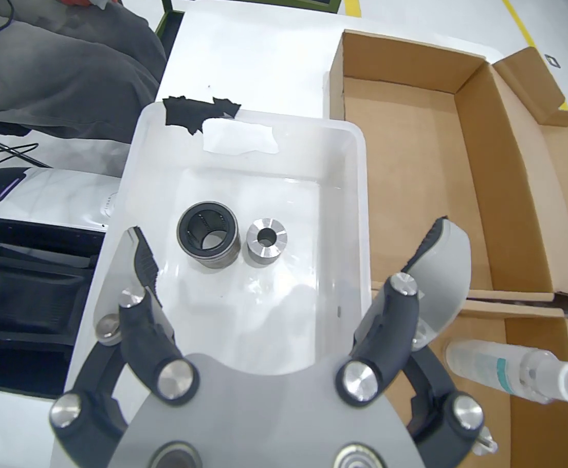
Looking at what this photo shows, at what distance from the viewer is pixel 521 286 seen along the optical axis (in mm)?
257

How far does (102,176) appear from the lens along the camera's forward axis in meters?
0.533

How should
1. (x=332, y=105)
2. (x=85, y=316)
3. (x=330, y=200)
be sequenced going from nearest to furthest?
(x=85, y=316)
(x=330, y=200)
(x=332, y=105)

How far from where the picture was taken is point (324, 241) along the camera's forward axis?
11.12 inches

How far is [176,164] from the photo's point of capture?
0.921 ft

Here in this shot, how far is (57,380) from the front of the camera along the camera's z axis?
466 millimetres

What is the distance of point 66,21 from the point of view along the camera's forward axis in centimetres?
39.7

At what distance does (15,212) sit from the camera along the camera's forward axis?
45.8 cm

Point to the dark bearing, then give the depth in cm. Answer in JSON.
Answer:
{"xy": [209, 236], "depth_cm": 26.1}

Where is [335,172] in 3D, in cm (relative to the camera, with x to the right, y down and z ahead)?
(5.6, -6.8, 26.6)

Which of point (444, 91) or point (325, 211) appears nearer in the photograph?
point (325, 211)

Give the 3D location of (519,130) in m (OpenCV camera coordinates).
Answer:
(0.305, -0.132, 0.289)

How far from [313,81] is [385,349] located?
379mm

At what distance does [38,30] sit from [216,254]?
0.569 meters

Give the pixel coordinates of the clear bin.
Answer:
(362,176)

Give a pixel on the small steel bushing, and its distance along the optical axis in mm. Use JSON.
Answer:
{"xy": [267, 241], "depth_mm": 248}

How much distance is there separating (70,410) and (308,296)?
22.5 centimetres

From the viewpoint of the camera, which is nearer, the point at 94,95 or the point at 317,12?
the point at 317,12

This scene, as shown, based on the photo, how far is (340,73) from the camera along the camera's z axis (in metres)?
0.281

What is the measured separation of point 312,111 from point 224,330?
0.979 ft
